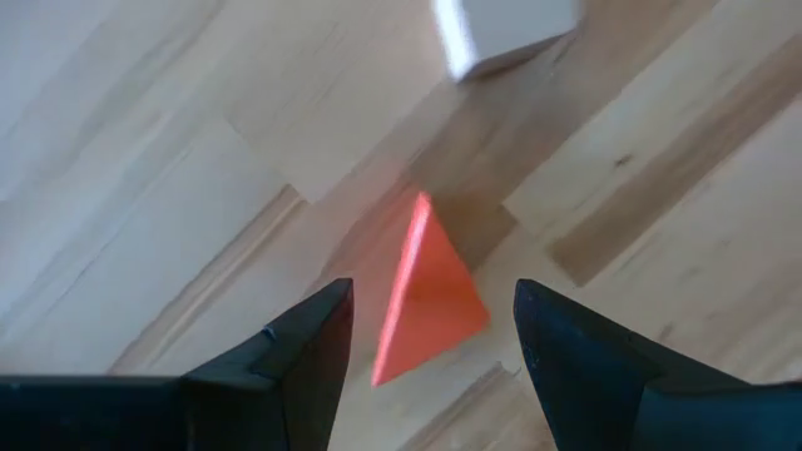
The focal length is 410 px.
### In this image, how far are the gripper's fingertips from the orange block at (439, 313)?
Estimated at 0.014 meters.

